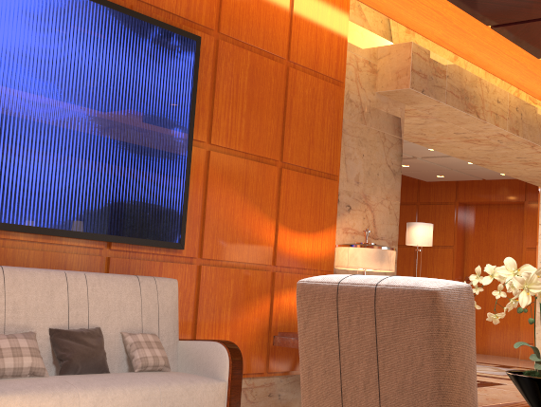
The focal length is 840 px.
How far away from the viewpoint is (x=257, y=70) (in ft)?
20.5

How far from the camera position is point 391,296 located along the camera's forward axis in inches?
72.7

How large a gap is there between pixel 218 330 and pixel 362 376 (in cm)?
403

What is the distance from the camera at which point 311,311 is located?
212cm

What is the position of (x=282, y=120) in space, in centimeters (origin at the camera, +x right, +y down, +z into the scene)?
(10, -65, 651)

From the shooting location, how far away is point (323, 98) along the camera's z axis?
271 inches

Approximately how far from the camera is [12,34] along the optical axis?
4.60 m

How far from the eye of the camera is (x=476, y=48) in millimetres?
9101

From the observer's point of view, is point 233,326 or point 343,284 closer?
point 343,284

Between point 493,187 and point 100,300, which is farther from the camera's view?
point 493,187

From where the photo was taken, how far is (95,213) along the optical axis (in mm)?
5021

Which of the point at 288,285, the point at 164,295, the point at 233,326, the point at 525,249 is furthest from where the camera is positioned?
the point at 525,249

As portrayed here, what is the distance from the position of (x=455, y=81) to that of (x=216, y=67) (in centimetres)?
299

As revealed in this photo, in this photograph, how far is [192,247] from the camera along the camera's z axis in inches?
225

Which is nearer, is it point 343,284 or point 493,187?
point 343,284

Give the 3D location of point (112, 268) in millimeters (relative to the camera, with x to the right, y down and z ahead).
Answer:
(-973, 396, 5184)

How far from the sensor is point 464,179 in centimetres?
1406

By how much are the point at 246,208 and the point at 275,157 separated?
50 centimetres

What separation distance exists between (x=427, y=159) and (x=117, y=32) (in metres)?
7.85

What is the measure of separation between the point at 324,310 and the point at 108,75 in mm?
3407

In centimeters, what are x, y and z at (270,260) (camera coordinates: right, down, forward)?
(0, 43, 634)

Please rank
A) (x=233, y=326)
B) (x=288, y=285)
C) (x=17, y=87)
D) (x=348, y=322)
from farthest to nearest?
(x=288, y=285)
(x=233, y=326)
(x=17, y=87)
(x=348, y=322)

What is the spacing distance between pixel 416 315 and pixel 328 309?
1.06ft
